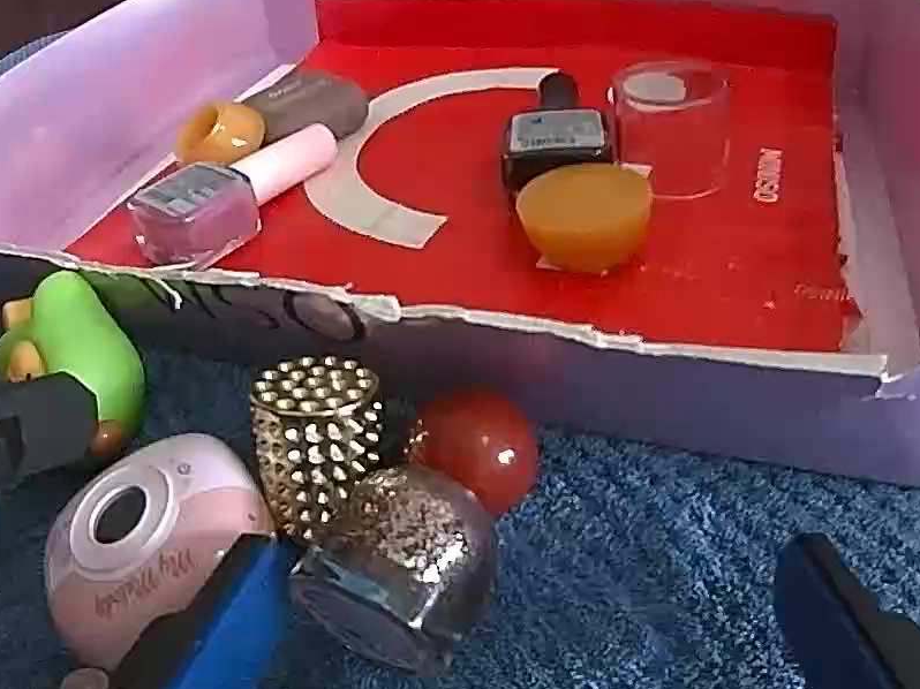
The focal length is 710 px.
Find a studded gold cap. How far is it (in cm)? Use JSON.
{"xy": [317, 441], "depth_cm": 12.5}
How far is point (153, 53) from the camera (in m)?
0.27
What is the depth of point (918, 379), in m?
0.11
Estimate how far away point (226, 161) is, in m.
0.23
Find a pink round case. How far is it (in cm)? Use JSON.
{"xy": [148, 557], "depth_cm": 10.7}
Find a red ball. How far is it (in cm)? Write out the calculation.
Location: (482, 447)
Edges: (423, 406), (535, 481)
Apparent size = √((535 - 423)² + (481 - 406)²) = 135 px
Real size ≈ 2.6 cm
Distance = focal length × real size / apparent size = 710 × 2.6 / 135 = 13.7 cm
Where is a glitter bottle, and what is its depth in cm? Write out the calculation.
Location: (413, 568)
Edges: (329, 522), (480, 611)
Apparent size = √((480 - 329)² + (611 - 522)²) = 175 px
Real size ≈ 2.9 cm
Distance = focal length × real size / apparent size = 710 × 2.9 / 175 = 11.8 cm
